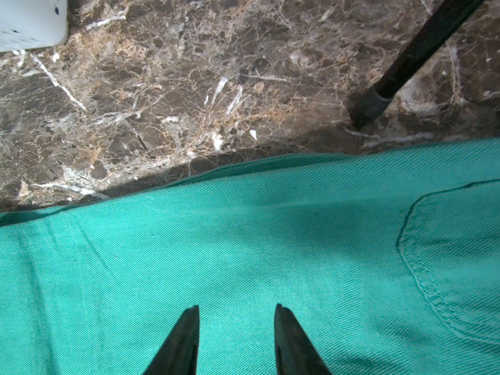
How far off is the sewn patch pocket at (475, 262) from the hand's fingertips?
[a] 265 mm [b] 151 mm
b
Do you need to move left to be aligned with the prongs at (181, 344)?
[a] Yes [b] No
a
